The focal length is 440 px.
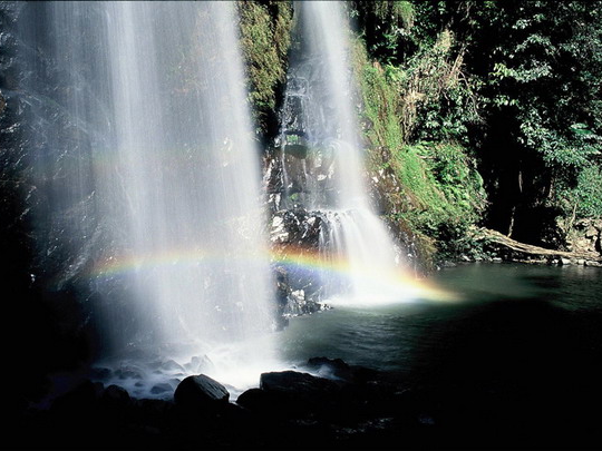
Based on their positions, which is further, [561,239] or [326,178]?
[561,239]

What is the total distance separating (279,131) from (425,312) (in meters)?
6.34

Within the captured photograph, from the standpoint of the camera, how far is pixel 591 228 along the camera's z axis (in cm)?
1610

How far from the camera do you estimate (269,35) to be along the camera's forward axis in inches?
448

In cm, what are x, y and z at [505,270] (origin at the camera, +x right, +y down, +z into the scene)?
(647, 141, 1406)

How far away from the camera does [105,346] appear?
695 centimetres

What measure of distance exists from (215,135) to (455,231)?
9.26m

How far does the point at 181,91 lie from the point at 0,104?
355 centimetres

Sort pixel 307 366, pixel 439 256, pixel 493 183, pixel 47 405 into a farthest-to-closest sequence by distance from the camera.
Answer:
pixel 493 183, pixel 439 256, pixel 307 366, pixel 47 405

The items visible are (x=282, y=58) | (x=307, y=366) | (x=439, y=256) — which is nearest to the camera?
(x=307, y=366)

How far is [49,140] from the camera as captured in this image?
21.5ft

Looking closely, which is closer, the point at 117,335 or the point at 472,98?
the point at 117,335

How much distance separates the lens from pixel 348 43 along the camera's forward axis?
1680 centimetres

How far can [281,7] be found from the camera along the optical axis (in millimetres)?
12334

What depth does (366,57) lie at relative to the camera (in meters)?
17.5

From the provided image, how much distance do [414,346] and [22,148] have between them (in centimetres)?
669

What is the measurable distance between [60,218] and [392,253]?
8.41 metres

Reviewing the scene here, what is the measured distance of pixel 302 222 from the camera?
34.6 ft

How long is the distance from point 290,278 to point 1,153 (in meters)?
6.01

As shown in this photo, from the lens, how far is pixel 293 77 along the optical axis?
1445cm

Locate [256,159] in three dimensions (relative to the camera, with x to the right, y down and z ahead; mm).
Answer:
(-1090, -1630, 10997)

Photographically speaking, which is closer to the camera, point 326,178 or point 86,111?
point 86,111

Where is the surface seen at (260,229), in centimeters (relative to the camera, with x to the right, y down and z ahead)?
(-91, 10, 998)
